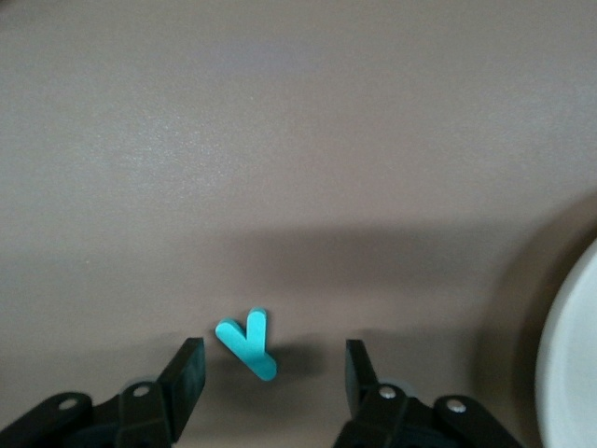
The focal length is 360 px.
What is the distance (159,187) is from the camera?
16.7cm

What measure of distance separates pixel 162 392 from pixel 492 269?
15.2cm

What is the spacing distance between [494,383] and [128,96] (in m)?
0.22

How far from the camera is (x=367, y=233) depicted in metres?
0.17

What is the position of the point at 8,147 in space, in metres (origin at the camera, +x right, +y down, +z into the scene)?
(-0.134, -0.036, 0.164)

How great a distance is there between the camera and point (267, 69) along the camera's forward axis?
6.49 inches

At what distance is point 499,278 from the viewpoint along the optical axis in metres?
0.17

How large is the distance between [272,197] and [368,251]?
52 mm

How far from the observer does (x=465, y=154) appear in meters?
0.17

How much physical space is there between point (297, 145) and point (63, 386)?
160 millimetres

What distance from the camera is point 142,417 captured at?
10.1 centimetres

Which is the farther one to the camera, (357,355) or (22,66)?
(22,66)

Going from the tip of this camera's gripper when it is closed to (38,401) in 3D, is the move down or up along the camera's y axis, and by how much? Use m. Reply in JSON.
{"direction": "down", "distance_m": 0.024}

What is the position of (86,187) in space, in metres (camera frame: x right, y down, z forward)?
(-0.099, -0.018, 0.166)

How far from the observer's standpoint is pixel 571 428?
167mm

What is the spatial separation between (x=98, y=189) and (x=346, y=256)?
12.0 centimetres

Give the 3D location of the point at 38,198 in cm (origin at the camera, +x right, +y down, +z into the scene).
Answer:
(-12.1, -1.3, 16.5)

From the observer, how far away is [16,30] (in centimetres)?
16.1

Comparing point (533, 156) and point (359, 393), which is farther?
point (533, 156)

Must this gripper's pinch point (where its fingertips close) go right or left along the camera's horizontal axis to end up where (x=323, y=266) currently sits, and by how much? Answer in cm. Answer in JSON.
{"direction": "right", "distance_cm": 2.1}

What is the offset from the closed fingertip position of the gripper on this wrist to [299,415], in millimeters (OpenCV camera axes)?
(10, 33, 11)

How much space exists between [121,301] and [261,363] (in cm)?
7.2

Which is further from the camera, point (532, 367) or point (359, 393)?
point (532, 367)

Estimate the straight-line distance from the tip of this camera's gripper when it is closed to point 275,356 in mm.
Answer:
10

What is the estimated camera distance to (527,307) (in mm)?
173
